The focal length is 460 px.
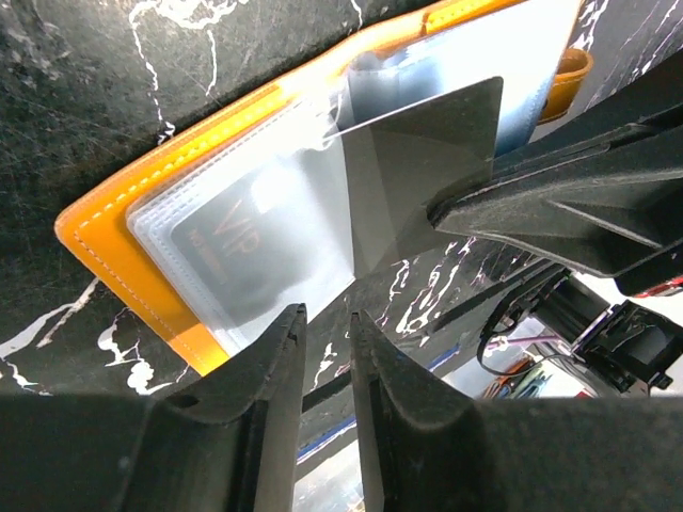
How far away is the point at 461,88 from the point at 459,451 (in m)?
0.106

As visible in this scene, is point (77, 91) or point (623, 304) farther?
point (623, 304)

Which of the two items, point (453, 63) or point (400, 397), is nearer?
point (400, 397)

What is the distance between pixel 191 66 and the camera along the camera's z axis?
0.093 m

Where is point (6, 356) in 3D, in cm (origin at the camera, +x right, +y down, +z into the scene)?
(-8.1, 2.5, 10.9)

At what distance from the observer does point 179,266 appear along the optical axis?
112mm

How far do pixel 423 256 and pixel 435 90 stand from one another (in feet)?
0.403

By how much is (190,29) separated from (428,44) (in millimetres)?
60

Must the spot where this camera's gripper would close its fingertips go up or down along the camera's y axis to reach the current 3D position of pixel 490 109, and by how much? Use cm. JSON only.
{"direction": "up", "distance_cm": 6.0}

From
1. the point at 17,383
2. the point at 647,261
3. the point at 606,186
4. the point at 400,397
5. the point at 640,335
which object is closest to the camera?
the point at 400,397

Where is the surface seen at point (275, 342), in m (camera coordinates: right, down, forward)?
(-0.015, 0.020, 0.107)

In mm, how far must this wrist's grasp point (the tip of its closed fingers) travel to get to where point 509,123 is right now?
86

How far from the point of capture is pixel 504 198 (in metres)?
0.150

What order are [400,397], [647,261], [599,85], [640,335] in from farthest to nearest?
[640,335] > [599,85] > [647,261] > [400,397]

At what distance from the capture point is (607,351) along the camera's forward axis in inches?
17.66

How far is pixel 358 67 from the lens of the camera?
113 mm

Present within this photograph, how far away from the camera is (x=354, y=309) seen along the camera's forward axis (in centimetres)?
22.7

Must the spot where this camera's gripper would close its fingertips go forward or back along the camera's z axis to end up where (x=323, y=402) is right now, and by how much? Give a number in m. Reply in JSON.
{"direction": "forward", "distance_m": 0.154}

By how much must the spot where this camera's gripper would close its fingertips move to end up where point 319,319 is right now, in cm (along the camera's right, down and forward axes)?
(-0.5, 0.9, 5.9)

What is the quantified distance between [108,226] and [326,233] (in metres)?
0.064

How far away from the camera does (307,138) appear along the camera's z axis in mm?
114

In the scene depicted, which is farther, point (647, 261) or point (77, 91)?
point (647, 261)

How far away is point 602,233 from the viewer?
0.177 m

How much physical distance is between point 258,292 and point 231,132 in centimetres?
5.4

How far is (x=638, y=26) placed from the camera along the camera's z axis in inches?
8.93

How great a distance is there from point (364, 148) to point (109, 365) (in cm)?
9.8

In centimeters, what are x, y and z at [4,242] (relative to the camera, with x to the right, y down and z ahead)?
(-6.8, -0.3, 9.1)
